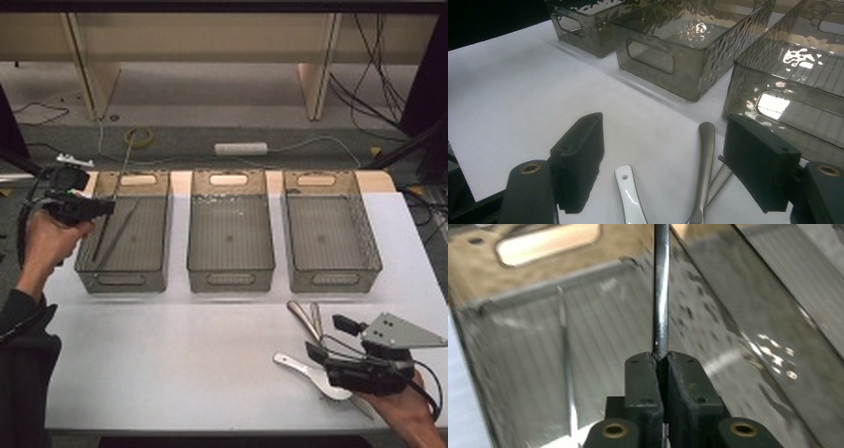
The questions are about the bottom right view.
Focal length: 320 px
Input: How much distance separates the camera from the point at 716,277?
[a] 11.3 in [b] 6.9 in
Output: a
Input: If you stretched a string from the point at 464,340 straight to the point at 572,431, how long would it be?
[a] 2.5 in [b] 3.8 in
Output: b
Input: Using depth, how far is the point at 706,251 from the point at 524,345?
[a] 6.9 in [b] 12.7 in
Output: a
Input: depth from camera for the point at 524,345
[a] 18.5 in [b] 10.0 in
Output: b
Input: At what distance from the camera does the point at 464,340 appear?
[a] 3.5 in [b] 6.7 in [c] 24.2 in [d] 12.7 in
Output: b
